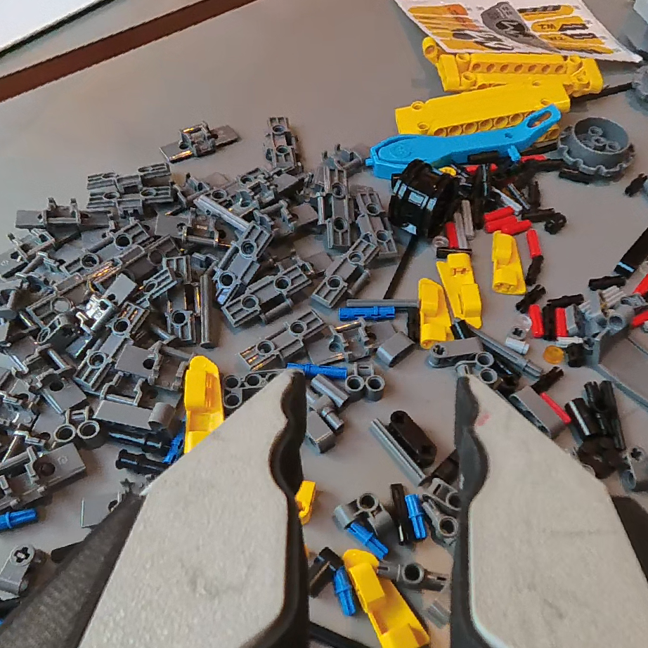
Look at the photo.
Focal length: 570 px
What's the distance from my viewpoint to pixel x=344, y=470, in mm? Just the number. 204
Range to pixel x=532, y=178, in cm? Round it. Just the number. 30
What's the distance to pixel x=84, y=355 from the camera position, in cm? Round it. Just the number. 24
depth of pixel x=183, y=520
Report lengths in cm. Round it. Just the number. 9
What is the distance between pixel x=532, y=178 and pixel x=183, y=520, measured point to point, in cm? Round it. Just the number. 27
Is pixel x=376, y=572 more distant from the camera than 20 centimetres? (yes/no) no
